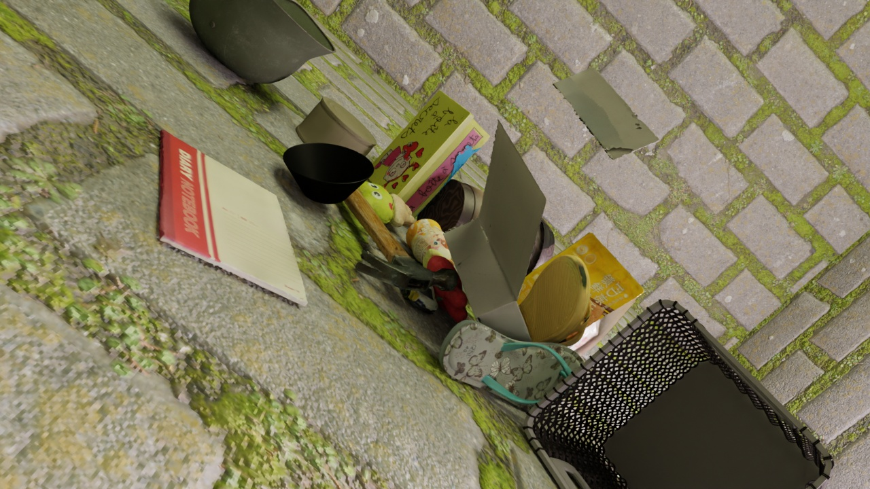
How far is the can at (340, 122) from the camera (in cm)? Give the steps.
Edge pixels: (313, 108), (366, 155)
True span ≈ 12.7 cm
Apparent span = sqrt((366 - 313)^2 + (155 - 108)^2) = 71 px
Focal length ≈ 620 px
Depth = focal length * true span / apparent span = 620 * 12.7 / 71 = 110.9 cm
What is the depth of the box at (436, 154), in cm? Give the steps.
Edge pixels: (467, 110), (390, 192)
True span ≈ 20.4 cm
Apparent span = sqrt((467 - 390)^2 + (192 - 110)^2) = 112 px
Depth = focal length * true span / apparent span = 620 * 20.4 / 112 = 112.9 cm
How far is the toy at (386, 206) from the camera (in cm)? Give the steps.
Edge pixels: (367, 181), (405, 226)
True span ≈ 9.8 cm
Apparent span = sqrt((405 - 367)^2 + (226 - 181)^2) = 59 px
Depth = focal length * true span / apparent span = 620 * 9.8 / 59 = 103.0 cm
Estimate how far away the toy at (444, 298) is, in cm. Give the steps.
Edge pixels: (436, 255), (460, 322)
True span ≈ 10.2 cm
Apparent span = sqrt((460 - 436)^2 + (322 - 255)^2) = 71 px
Depth = focal length * true span / apparent span = 620 * 10.2 / 71 = 89.1 cm
